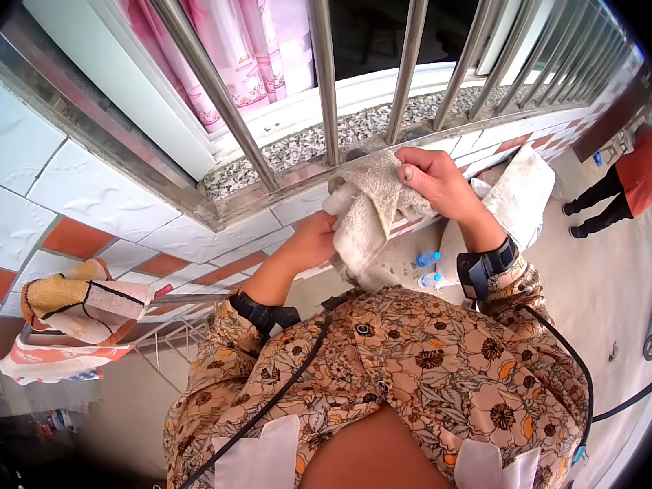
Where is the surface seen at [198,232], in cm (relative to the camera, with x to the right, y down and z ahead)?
(-20.6, -2.0, 36.8)

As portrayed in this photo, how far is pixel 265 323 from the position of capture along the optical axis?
0.316 m

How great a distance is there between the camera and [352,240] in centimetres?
26.6

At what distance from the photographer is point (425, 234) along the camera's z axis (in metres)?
1.357

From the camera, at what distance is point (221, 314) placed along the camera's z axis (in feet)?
1.027

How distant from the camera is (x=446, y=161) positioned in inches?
9.07

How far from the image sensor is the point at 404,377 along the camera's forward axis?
0.590 ft

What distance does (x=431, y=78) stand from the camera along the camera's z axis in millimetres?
426

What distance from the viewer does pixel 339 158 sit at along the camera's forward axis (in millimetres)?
394

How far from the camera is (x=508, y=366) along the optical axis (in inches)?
5.85

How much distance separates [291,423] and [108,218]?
0.313 m

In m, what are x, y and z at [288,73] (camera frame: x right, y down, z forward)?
(-0.060, -0.299, 0.359)

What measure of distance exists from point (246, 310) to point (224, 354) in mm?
69

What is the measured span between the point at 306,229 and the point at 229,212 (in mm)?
164

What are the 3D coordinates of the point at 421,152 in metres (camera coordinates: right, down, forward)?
(0.104, -0.099, 0.244)

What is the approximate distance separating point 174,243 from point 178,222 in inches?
2.81
